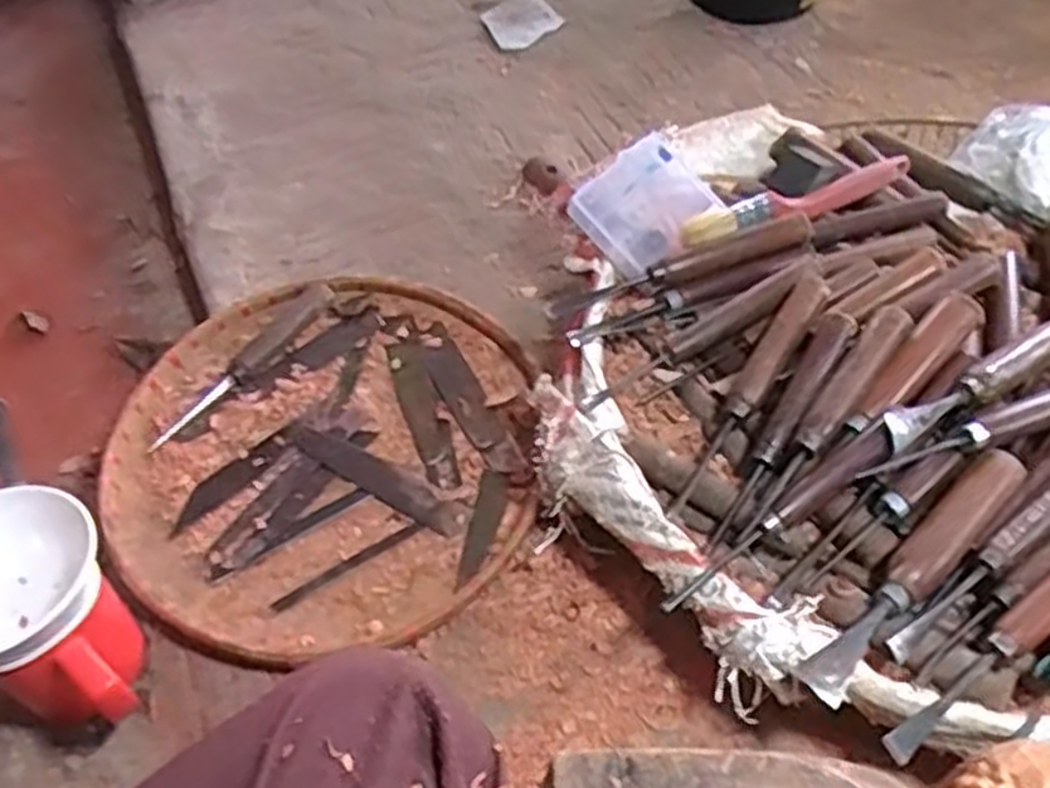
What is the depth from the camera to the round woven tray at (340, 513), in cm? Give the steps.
Edges: (97, 487), (540, 490)
Actual size parallel to the image plane ≈ 30.1 cm
Apparent size = sqrt((540 - 97)^2 + (490 - 487)^2) = 443 px
Focal length ≈ 910 px
Depth = focal length * actual size / apparent size = 910 * 30.1 / 443 = 61.8 cm
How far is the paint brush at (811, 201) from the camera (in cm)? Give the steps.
Edges: (680, 235), (906, 172)
Actual size parallel to the image plane ≈ 16.2 cm
Apparent size = sqrt((906 - 680)^2 + (235 - 172)^2) = 235 px
Depth = focal length * actual size / apparent size = 910 * 16.2 / 235 = 62.7 cm
